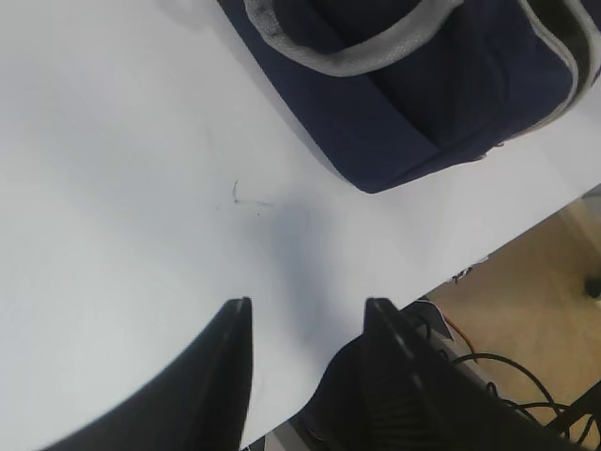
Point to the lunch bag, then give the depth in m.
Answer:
[423, 94], 0.248 m

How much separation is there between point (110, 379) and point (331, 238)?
0.651ft

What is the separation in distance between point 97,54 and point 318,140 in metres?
0.178

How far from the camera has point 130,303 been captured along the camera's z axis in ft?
1.131

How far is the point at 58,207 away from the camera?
336 mm

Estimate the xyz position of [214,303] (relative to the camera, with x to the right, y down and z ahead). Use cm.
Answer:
(-6.7, 7.3, 36.1)

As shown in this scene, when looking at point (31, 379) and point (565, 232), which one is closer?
point (31, 379)

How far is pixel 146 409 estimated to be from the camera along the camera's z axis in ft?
0.231

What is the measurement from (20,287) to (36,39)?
178 mm

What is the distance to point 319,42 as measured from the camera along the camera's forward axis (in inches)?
10.24

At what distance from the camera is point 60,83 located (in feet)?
1.120

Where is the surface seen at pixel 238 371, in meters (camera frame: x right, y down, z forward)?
(-0.013, 0.034, 0.096)

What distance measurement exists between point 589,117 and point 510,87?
12.37 inches

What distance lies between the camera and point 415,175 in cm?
31.3

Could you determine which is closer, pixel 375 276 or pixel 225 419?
pixel 225 419

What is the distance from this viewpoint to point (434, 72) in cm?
23.3

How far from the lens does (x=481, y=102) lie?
22.4 centimetres

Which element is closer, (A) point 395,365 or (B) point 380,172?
(A) point 395,365
